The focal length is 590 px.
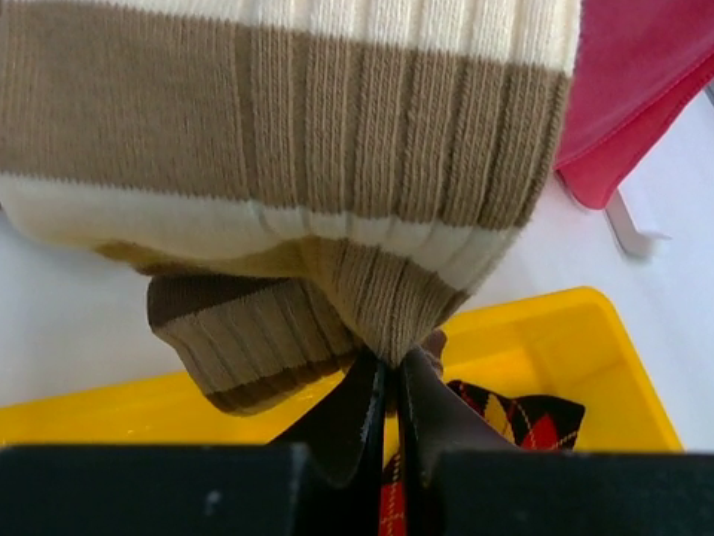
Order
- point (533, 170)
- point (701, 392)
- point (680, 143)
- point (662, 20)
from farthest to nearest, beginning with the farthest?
point (680, 143) > point (701, 392) > point (662, 20) > point (533, 170)

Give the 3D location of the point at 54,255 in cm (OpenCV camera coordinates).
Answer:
(-15.4, -0.6, 30.9)

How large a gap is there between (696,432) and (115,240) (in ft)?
1.436

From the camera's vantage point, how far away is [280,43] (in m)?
0.071

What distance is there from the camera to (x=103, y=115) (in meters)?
0.077

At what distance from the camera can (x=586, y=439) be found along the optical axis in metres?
0.356

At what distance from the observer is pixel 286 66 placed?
72 mm

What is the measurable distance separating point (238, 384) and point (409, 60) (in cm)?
8.1

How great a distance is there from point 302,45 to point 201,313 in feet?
0.215

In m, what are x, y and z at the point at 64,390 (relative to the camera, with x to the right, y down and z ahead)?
(-0.136, 0.057, 0.281)

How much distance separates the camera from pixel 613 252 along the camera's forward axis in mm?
460

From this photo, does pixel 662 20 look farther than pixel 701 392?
No

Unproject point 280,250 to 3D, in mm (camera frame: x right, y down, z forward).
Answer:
(-12, -3, 94)

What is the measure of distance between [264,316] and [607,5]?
1.392 ft

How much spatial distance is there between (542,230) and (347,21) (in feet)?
1.309

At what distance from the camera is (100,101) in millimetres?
77

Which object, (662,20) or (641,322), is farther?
(641,322)

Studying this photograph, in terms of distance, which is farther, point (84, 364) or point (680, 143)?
point (680, 143)

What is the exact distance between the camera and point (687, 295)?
18.43 inches

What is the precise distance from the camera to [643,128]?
1.294ft

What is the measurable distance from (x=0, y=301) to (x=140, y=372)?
0.238ft

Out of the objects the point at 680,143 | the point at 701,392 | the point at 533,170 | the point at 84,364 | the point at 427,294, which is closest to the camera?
the point at 533,170

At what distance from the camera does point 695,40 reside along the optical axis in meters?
0.357
